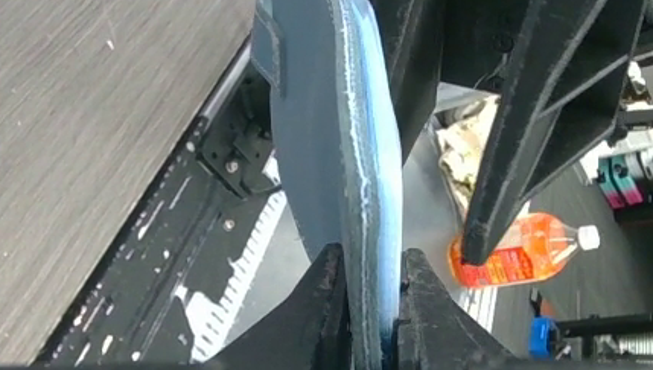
Do you think the spot at (121,61) or the spot at (373,178) is closer to the camera? Return JSON. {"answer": "spot at (373,178)"}
Do you think the spot at (201,154) or the spot at (40,136) is closer to the camera? Return JSON. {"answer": "spot at (40,136)"}
Do you think the spot at (510,280) or the spot at (560,218) is closer to the camera? Return JSON. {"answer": "spot at (510,280)"}
Between the spot at (201,154) and the spot at (143,3), how far is it? (in centimeters) Round it. Return JSON. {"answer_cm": 14}
I'd like the distance from the camera to the spot at (143,3). (in centimeters) Round it. Return JSON. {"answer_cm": 59}
Measure the straight-line distance from the spot at (40,136) to the spot at (373,178). (in centimeters) Round it. Return JSON. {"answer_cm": 44}
